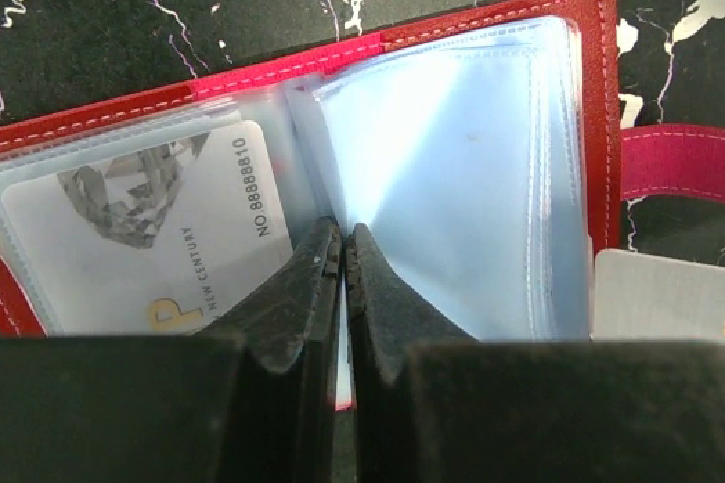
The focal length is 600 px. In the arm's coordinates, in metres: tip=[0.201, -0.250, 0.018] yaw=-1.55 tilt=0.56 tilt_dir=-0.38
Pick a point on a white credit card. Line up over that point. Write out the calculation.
White credit card: pixel (147, 230)
Going straight down, the gripper lands at: (337, 227)
Gap right in the image ≈ -0.045 m
Gap up in the image ≈ 0.010 m
Image right, in the arm's axes = (cos(yaw), sin(yaw)) = (cos(-1.55), sin(-1.55)) = (0.021, -1.000)
Image up, in the arm's axes = (-sin(yaw), cos(yaw)) = (1.000, 0.021)
Move = gap right × image right + gap up × image up = -0.045 × (0.021, -1.000) + 0.010 × (1.000, 0.021) = (0.009, 0.045) m
New position = tip + move = (0.201, -0.250) + (0.009, 0.045) = (0.210, -0.205) m
Distance to move = √(0.009² + 0.045²) = 0.046 m
Already lined up (within 0.02 m)? 0.046 ≥ 0.02, so no
